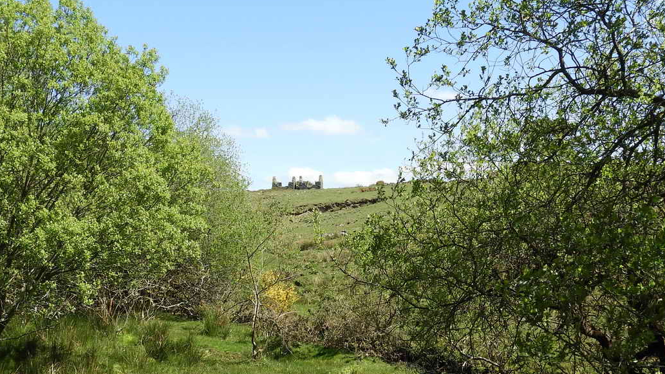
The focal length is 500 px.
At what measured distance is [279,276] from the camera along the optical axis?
22840 mm

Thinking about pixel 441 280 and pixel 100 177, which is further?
pixel 100 177

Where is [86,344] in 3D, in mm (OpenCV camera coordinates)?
(-7427, 4737, 14238)

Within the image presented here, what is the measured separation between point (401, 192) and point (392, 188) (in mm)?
513

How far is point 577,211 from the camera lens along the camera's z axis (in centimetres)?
695

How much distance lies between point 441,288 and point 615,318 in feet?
11.7

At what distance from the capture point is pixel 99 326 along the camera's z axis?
54.0ft

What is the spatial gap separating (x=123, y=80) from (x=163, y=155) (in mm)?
2565

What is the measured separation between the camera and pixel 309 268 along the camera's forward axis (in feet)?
85.5

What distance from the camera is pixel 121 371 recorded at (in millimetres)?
12330

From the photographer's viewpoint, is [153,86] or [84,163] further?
[153,86]

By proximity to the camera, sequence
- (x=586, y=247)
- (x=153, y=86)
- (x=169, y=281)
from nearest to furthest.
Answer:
1. (x=586, y=247)
2. (x=153, y=86)
3. (x=169, y=281)

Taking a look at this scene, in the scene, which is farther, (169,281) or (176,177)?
(169,281)

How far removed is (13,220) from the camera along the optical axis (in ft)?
35.8

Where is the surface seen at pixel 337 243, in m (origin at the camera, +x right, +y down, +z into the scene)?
(0.10, 1.64, 14.46)

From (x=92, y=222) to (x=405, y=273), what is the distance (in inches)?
276

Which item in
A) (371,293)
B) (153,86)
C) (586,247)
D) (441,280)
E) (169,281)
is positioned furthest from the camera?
(169,281)

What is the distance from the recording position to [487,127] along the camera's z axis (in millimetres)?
8417

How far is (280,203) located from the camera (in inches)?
1066

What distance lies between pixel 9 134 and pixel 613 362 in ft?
38.4

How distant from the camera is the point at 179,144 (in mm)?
14720

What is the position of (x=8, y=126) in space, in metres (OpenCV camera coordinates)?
(-7.09, -1.32, 10.53)

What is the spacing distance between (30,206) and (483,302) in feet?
30.5
